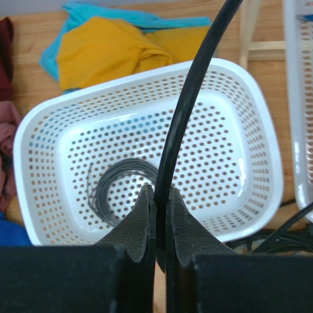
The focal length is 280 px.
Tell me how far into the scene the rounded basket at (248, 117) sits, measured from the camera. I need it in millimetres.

403 millimetres.

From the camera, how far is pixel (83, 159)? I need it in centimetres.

48 centimetres.

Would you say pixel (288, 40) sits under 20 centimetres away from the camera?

Nope.

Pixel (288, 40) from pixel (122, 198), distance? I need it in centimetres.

33 centimetres.

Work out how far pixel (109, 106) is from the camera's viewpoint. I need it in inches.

18 inches.

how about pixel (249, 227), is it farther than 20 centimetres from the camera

Yep.

